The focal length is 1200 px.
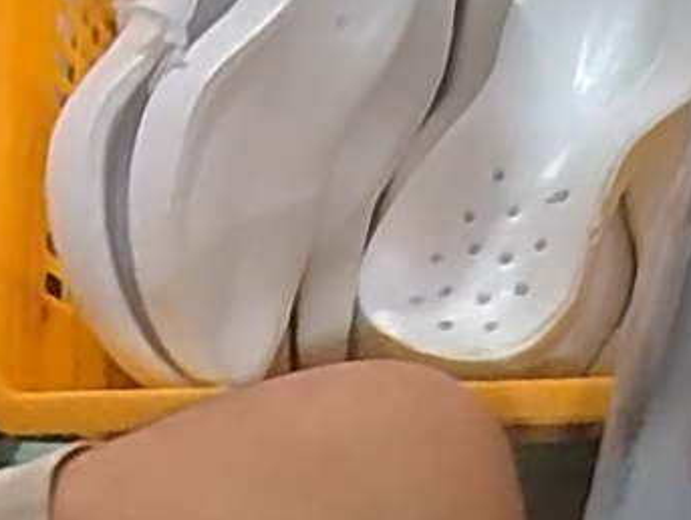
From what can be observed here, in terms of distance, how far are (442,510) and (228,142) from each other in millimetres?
283

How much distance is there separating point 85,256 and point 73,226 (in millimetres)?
15

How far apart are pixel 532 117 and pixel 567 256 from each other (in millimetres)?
106

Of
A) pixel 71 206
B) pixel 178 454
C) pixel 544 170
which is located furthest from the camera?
pixel 544 170

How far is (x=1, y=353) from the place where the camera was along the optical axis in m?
0.563

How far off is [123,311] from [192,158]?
0.271 ft

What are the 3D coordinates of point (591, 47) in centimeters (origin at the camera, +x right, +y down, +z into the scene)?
(13.9, -12.1, 67.4)

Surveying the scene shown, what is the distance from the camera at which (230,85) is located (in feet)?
1.934

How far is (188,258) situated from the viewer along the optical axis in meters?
0.593

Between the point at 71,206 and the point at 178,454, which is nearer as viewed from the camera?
the point at 178,454

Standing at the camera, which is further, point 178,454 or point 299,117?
point 299,117

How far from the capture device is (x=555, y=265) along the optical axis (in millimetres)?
605

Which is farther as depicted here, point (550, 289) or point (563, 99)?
point (563, 99)

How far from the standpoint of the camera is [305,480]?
1.174 feet

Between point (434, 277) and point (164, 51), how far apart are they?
174 millimetres

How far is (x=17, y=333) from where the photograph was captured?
575 mm

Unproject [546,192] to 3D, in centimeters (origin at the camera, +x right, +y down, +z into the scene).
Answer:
(10.7, -3.6, 63.2)

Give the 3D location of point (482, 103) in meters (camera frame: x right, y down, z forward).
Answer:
(0.079, -0.090, 0.689)

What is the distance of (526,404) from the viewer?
526 mm

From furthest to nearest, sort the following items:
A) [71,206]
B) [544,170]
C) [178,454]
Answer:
[544,170], [71,206], [178,454]

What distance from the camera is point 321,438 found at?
1.212 feet

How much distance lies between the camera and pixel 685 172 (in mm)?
219

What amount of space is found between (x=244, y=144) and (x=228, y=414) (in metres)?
0.244
